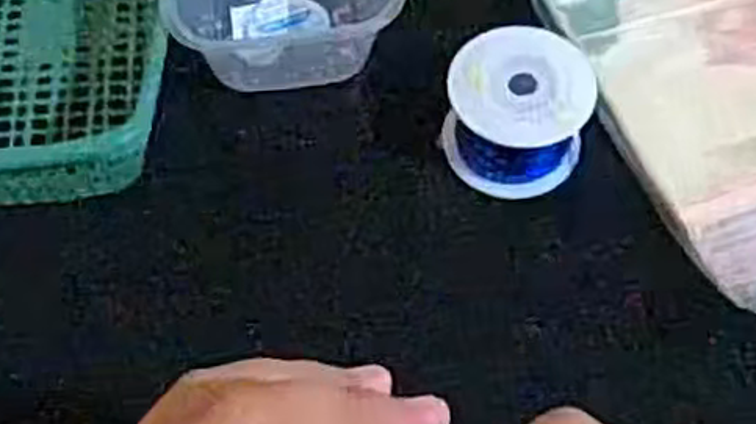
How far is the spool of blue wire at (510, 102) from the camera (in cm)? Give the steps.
Opposite edges: (518, 25), (518, 201)
True size ~ 8.5 cm
Apparent size = 201 - 25 = 176 px
Focal length ~ 1060 px
Depth = focal length * true size / apparent size = 1060 * 8.5 / 176 = 51.2 cm
